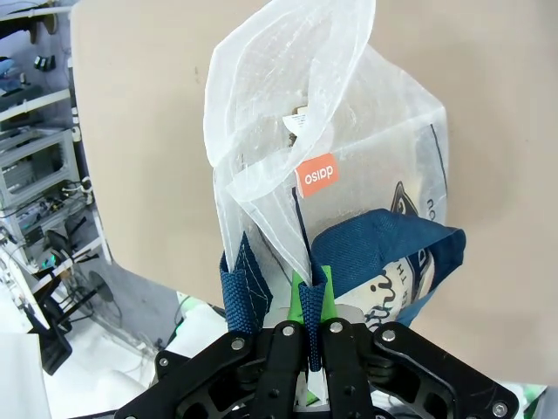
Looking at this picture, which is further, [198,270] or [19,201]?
[19,201]

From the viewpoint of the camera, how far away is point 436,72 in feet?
0.927

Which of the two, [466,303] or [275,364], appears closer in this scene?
[275,364]

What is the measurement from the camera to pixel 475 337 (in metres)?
0.394

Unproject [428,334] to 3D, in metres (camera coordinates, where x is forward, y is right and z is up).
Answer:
(0.423, 0.227, -0.182)

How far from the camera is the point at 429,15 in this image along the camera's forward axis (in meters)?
0.257

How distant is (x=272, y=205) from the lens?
0.124 m

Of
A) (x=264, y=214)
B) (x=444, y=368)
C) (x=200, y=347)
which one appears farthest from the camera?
(x=200, y=347)

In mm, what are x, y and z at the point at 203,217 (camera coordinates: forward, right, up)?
(483, -118, -4)

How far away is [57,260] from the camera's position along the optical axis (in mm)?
1266

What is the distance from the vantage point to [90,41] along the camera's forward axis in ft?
1.397

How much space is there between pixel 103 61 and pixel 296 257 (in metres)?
0.514

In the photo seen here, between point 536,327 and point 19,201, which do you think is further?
point 19,201

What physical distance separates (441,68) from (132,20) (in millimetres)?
432

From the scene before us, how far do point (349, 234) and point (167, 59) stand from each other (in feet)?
1.236

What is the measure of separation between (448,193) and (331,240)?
24.5 centimetres

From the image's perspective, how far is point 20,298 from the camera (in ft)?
3.546

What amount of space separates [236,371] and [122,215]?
554mm

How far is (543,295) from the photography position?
1.062 feet

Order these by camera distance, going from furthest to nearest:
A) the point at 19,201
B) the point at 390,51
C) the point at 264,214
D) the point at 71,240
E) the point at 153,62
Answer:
the point at 71,240 → the point at 19,201 → the point at 153,62 → the point at 390,51 → the point at 264,214

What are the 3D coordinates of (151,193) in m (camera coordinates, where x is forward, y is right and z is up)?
(0.506, -0.217, 0.037)

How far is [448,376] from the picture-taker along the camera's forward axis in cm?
7.5

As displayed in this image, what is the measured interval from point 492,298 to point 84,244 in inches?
63.14
